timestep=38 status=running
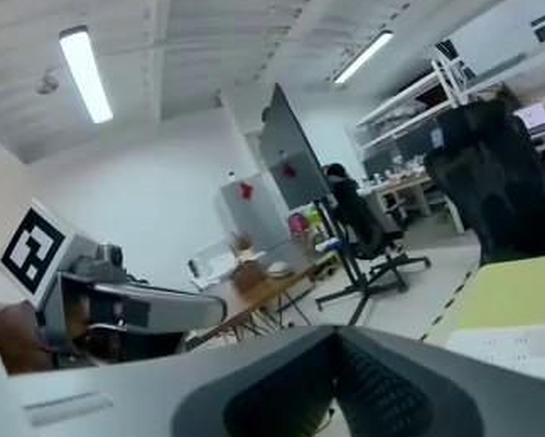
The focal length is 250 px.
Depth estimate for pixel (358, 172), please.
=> 4.03 metres
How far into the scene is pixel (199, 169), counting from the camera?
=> 3.16 metres
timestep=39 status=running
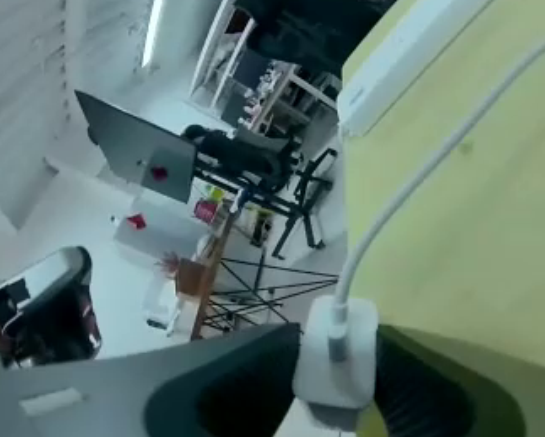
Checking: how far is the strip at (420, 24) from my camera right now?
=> 0.16 metres
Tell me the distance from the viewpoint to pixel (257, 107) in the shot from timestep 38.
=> 3.39 metres
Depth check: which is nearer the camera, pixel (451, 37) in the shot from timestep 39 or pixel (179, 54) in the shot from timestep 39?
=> Pixel (451, 37) in the shot from timestep 39
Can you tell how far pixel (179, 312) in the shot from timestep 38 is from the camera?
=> 0.20 metres
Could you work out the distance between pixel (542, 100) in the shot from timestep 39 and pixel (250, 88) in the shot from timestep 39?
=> 3.56 metres
